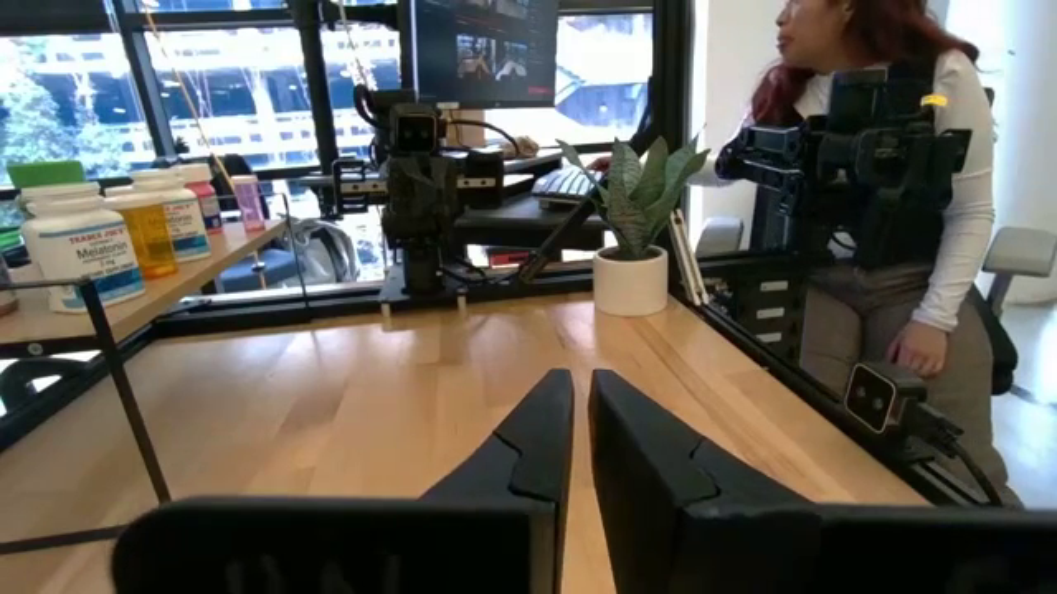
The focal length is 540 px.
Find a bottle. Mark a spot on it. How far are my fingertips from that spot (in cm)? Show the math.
Where the fingertips would meet: pixel (582, 394), depth ≈ 11.0 cm
Bottle: pixel (156, 180), depth ≈ 43.5 cm
Forward = object depth - fingertip depth = 43.5 - 11.0 = 32.5 cm
Right of the fingertips ≈ -32.0 cm
Down from the fingertips ≈ -11.8 cm
Distance = sqrt(forward^2 + right^2 + down^2) = sqrt(32.5^2 + (-32.0)^2 + (-11.8)^2) = 47.1 cm
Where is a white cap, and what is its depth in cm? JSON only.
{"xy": [68, 190], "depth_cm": 34.3}
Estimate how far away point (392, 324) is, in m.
0.742
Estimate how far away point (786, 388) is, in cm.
50.2
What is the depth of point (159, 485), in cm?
35.5
